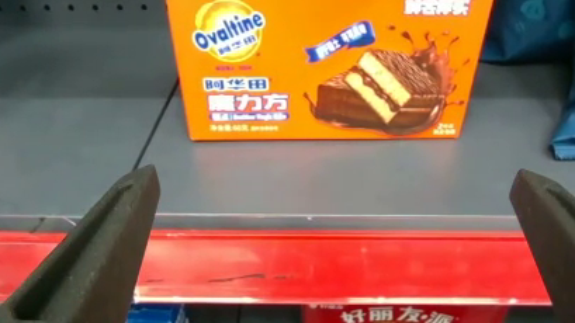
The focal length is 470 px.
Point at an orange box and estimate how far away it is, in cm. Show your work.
Position in the image: (329, 48)
Edges: (175, 49), (482, 46)
Span in pixels = sqrt((482 - 175)**2 + (49 - 46)**2) = 307 px
True span ~ 18.1 cm
Depth = focal length * true span / span in pixels = 470 * 18.1 / 307 = 27.7 cm
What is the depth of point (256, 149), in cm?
30.1
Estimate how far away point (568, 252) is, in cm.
9.7
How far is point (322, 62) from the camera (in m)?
0.279
